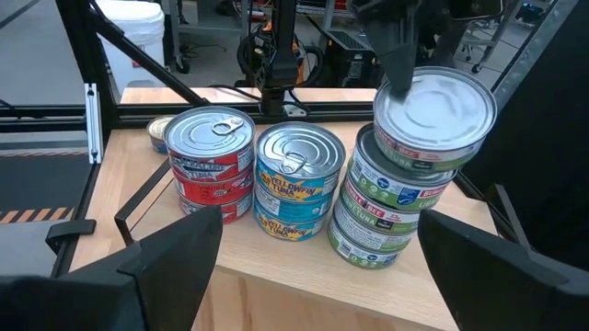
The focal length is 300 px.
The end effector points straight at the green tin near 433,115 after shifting 0.09m right and 0.02m up.
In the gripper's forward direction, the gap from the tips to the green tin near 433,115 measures 0.12m.
